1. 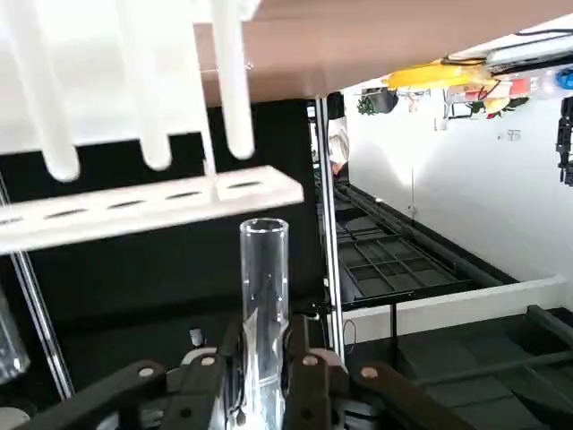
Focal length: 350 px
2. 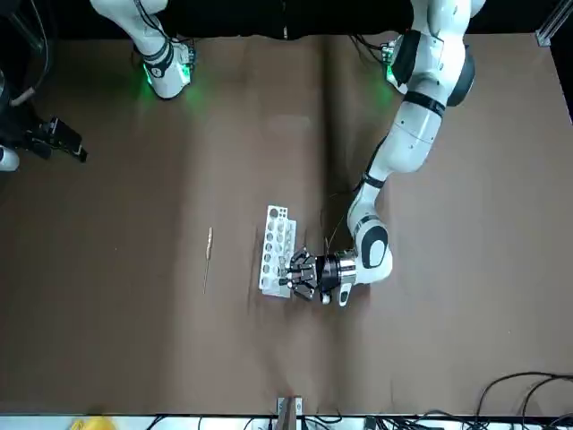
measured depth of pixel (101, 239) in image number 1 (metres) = 1.3
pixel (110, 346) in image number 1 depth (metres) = 1.4
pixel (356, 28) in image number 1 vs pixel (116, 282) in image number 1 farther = pixel (116, 282) in image number 1
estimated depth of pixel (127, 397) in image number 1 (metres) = 0.1
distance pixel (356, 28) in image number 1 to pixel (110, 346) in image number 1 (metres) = 1.5
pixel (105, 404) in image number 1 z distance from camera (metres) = 0.1
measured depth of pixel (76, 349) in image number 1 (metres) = 1.4
